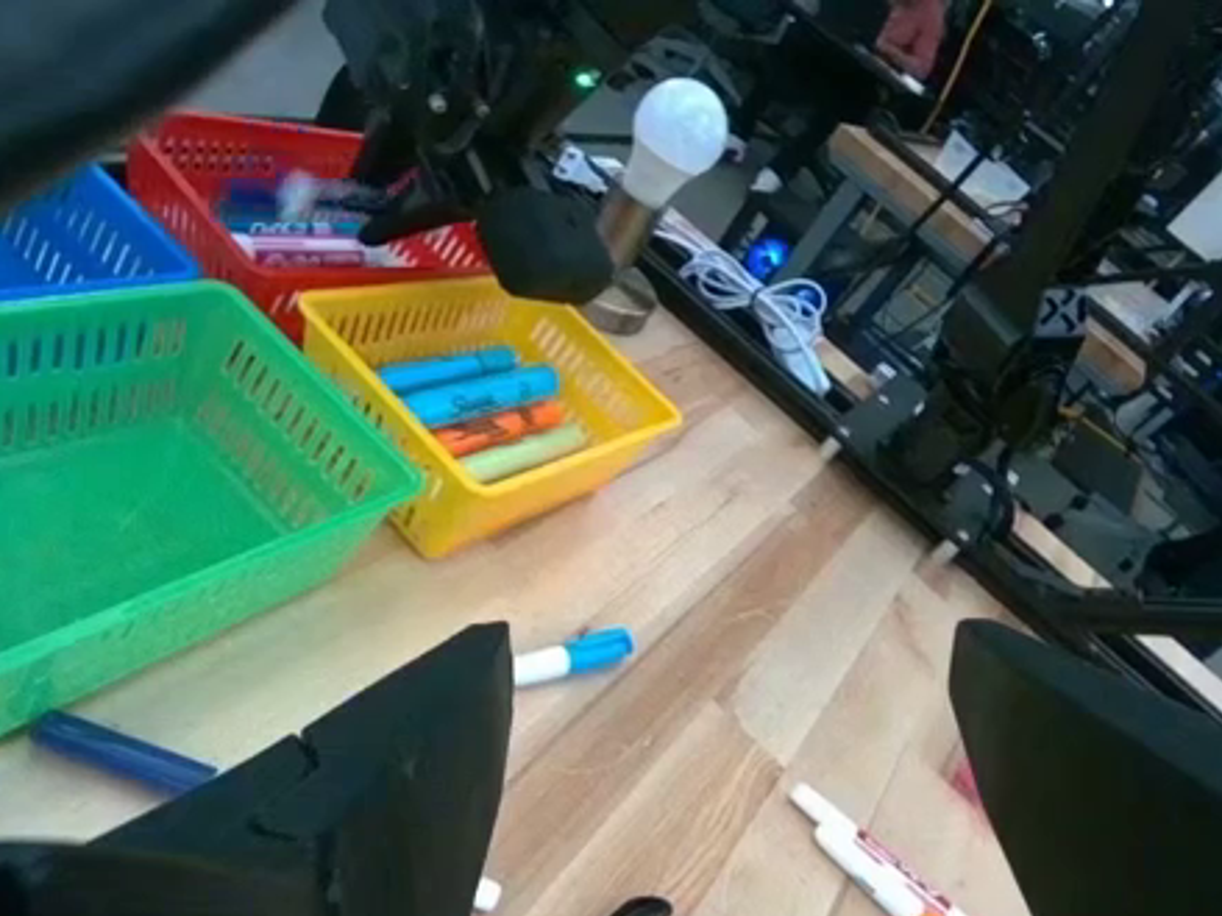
the white bulb seen at <683, 115> distance from lens: 54.2 cm
the white bulb seen at <683, 115> real width: 5.5 cm
measured depth of the blue-capped marker seen at <602, 650>: 36.4 cm
